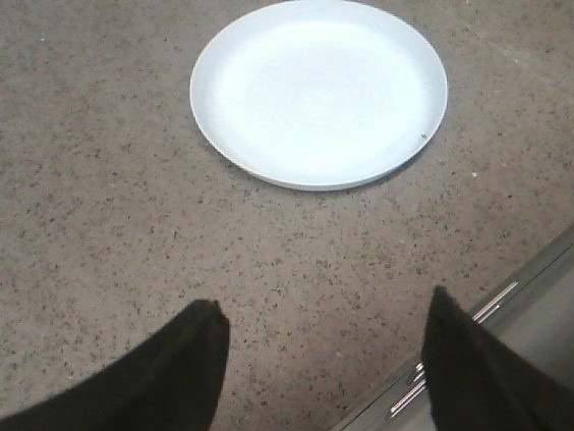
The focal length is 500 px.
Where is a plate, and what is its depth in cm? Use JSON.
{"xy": [318, 94], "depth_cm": 37.8}
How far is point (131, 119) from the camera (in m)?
0.37
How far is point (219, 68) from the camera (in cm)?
38.0
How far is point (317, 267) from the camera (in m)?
0.31
